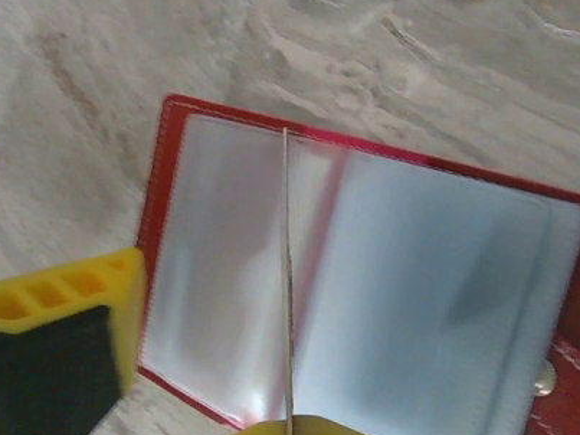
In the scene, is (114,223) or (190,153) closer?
(190,153)

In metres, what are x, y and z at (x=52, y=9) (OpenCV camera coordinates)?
(-0.119, -0.104, 0.282)

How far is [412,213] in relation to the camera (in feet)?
0.523

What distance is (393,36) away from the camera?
167 millimetres

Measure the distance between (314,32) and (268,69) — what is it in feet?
0.070

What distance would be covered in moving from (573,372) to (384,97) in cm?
9.0

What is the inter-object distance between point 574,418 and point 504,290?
0.111 feet

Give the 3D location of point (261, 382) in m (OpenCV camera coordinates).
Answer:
(-0.010, 0.057, 0.193)

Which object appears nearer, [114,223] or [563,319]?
[563,319]

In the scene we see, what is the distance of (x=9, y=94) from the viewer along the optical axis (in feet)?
1.011

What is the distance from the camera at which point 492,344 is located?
14.4 centimetres

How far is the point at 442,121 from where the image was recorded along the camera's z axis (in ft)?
0.514

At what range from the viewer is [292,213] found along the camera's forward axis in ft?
0.609

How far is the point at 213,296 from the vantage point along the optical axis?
212 millimetres

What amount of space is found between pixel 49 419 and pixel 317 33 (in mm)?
138

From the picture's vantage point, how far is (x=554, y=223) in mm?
136

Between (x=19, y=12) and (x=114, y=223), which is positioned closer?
(x=114, y=223)

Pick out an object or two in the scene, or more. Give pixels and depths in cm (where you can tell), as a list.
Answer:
- red wallet [426, 307]: 15.6 cm
- thin credit card [287, 265]
